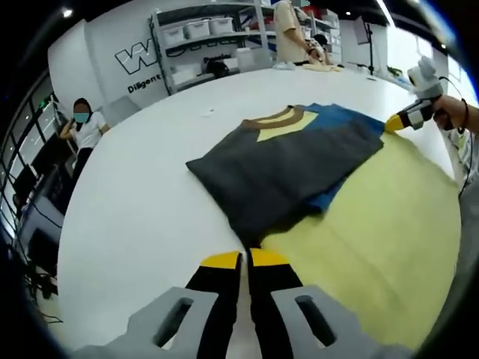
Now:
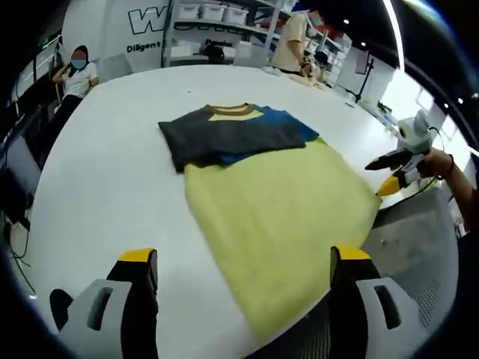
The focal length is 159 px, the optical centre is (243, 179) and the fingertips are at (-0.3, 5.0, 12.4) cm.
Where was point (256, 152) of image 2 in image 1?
[346, 174]
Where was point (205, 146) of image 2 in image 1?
[278, 188]
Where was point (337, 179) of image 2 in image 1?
[424, 177]
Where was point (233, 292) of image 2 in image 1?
out of view
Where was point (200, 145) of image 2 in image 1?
[266, 186]
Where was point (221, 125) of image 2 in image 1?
[279, 143]
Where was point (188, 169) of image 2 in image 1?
[269, 241]
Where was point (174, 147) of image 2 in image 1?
[230, 203]
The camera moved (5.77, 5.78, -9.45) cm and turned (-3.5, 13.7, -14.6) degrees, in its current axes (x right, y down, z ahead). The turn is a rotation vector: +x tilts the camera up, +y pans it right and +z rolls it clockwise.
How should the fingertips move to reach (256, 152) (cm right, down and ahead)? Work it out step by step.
Same point in image 1: (346, 174)
Lens distortion: too large to triangulate
Depth by eye ≈ 28.3 cm
Right of the camera = (x − centre x) × depth / focal length = (256 − 243) × 28.3 / 159 = 2.3 cm
Down from the camera = (y − centre y) × depth / focal length = (152 − 179) × 28.3 / 159 = -4.8 cm
From the fingertips = (right, down, depth) − fingertips = (2.3, -4.8, 28.3) − (-0.3, 5.0, 12.4) = (2.6, -9.8, 15.9) cm
Between the fingers? no
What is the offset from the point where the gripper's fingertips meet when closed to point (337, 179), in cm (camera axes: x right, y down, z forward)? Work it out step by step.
Same point in image 1: (424, 177)
Lens distortion: too large to triangulate
Depth by eye ≈ 28.5 cm
Right of the camera ≈ 19.1 cm
Down from the camera ≈ -0.1 cm
From the fingertips = (right, down, depth) − fingertips = (19.1, -0.1, 28.5) − (-0.3, 5.0, 12.4) = (19.4, -5.1, 16.1) cm
Between the fingers? no
